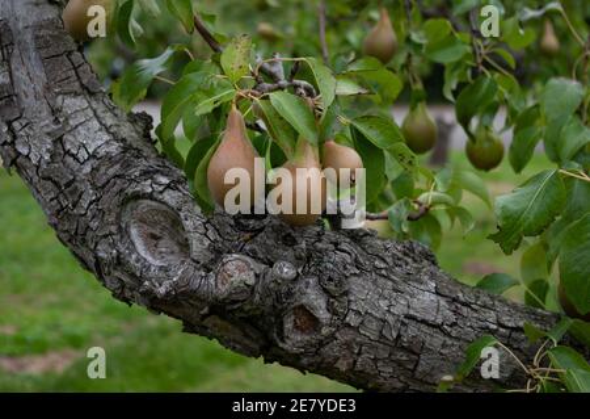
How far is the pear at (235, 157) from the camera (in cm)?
128.6
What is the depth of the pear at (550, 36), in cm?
204.9
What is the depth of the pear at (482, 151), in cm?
174.2
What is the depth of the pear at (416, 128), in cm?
178.4
